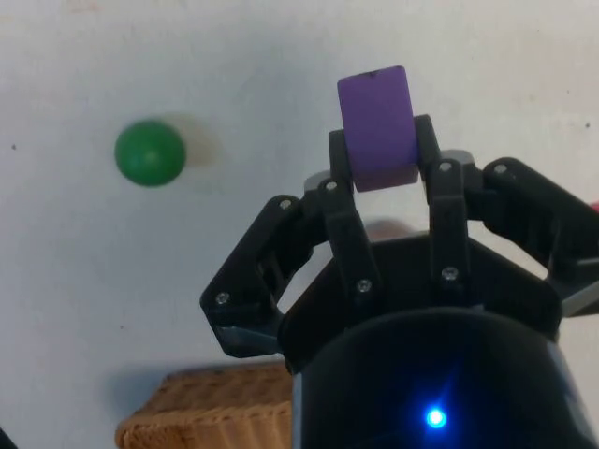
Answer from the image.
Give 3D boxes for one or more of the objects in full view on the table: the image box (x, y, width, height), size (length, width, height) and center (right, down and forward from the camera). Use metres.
1. green ball: [115, 121, 70, 65]; [0.038, 0.035, 0.041]; [-0.093, -0.050, 0.366] m

